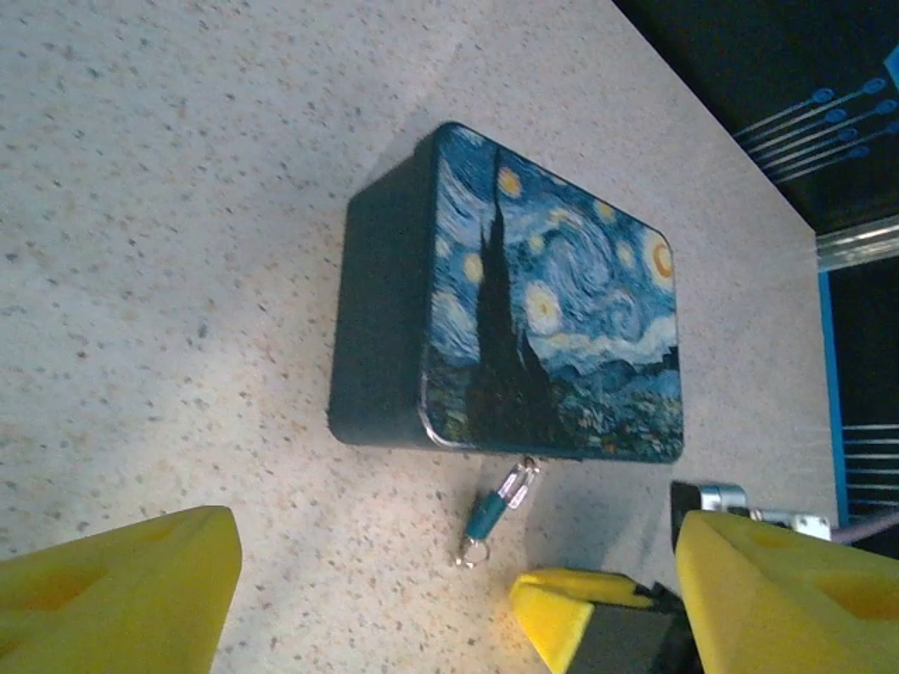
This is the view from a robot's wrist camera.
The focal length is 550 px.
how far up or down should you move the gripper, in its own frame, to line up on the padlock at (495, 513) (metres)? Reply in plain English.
It's 0.124 meters down.
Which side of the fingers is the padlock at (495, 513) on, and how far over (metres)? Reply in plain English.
About 0.018 meters right.
